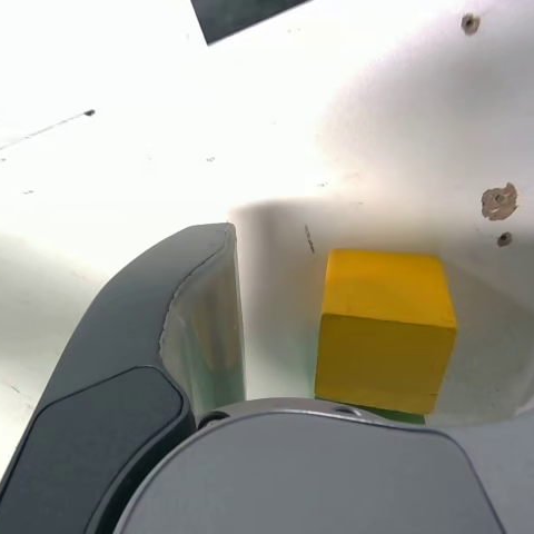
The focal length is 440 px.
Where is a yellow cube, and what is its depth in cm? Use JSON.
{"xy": [387, 322], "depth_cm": 12.5}
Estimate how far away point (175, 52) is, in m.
0.142
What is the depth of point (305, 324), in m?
0.191
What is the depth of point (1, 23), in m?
0.152
